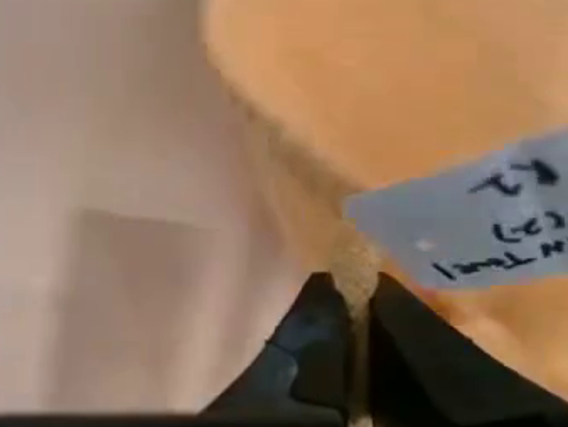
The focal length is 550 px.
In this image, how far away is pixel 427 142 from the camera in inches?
7.57

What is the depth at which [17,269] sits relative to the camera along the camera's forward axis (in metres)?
0.174

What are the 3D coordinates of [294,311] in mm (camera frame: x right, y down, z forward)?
(2, 15, 87)

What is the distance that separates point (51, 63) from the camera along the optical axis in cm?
15.6

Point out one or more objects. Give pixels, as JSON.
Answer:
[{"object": "white label", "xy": [555, 194]}]

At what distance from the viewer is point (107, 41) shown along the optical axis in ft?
0.519

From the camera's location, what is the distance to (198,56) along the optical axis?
0.167 meters

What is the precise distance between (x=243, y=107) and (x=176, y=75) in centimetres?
2.3

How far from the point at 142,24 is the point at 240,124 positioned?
0.042m

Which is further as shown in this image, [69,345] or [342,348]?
[69,345]

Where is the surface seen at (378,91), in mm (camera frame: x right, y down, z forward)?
(32, -41, 185)

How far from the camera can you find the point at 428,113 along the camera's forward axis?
0.625 feet

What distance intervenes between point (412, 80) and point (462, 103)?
0.021 m

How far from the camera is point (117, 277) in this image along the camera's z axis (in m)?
0.185

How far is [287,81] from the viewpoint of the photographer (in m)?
0.175

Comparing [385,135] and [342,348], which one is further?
[385,135]

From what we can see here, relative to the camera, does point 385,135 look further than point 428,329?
Yes

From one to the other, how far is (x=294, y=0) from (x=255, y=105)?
34mm
